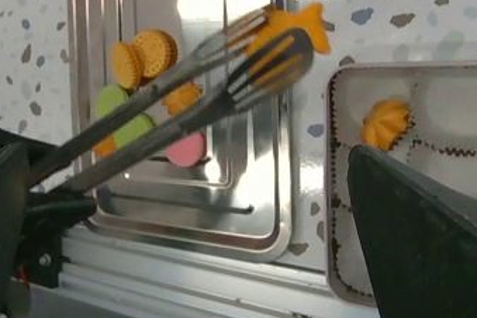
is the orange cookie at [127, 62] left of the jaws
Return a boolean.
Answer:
True
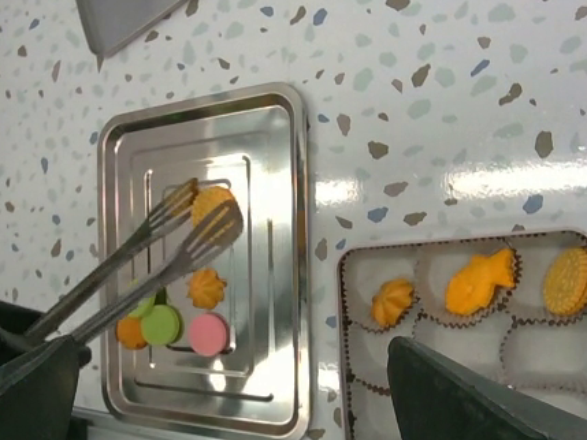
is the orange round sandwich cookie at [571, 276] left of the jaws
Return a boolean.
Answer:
False
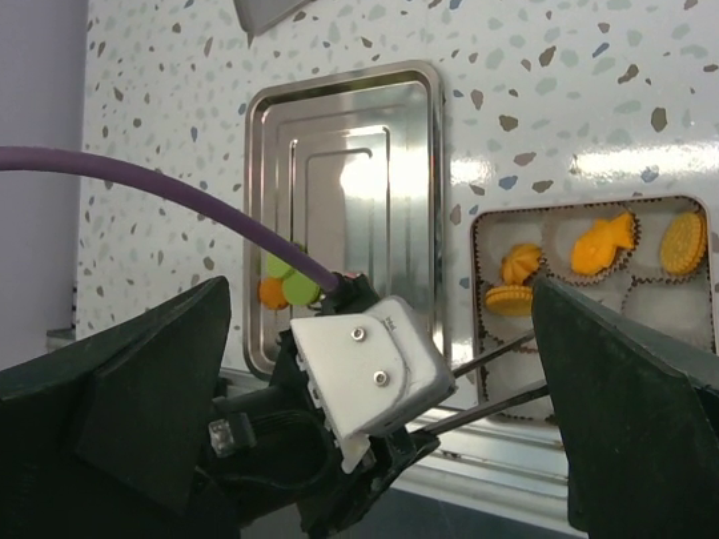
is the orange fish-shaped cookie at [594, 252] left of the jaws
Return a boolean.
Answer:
False
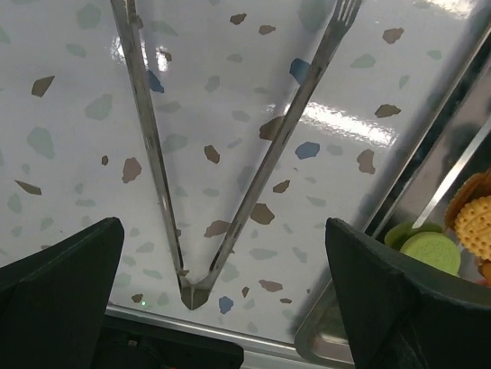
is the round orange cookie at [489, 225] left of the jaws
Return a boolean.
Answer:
False
